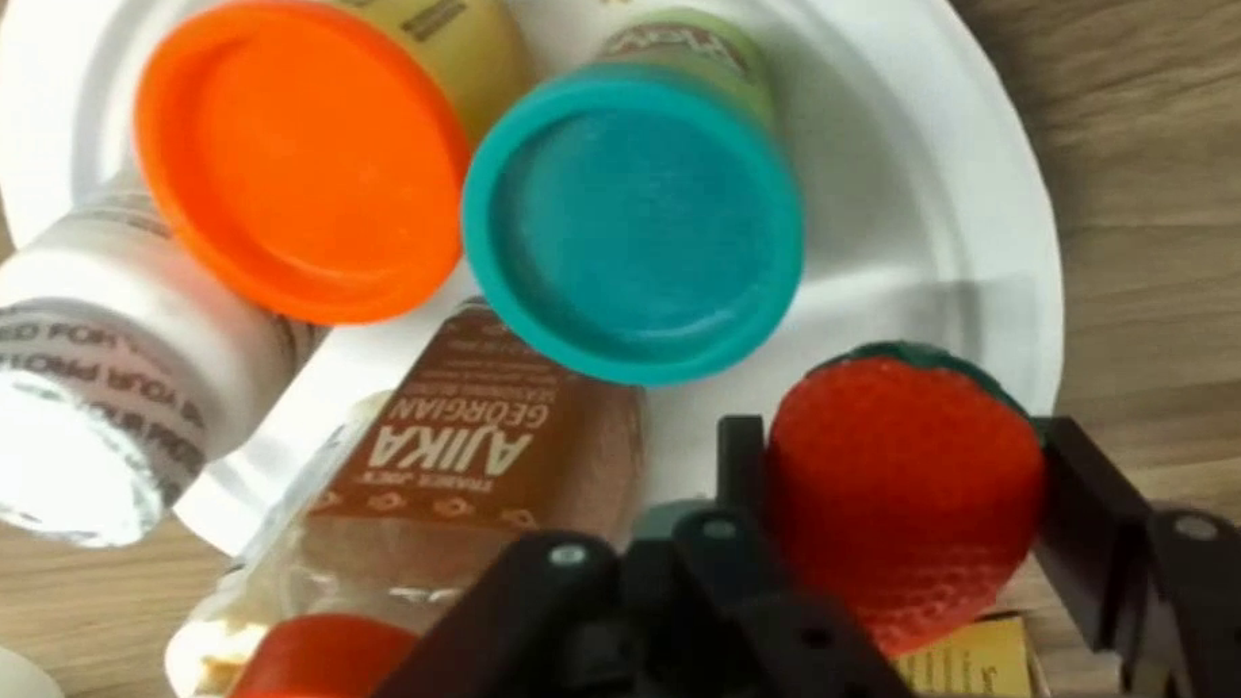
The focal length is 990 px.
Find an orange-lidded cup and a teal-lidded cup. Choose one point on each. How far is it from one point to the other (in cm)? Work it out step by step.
Orange-lidded cup: at (320, 100), depth ≈ 14.3 cm
Teal-lidded cup: at (634, 211), depth ≈ 14.4 cm
Difference in the image plane ≈ 4.8 cm
Depth difference = 14.4 - 14.3 = 0.1 cm
Distance = √(difference in the image plane² + depth difference²) = √(4.8² + 0.1²) = 4.8 cm
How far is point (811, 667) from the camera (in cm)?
9.1
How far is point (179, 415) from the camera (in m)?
0.150
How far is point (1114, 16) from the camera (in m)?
0.171
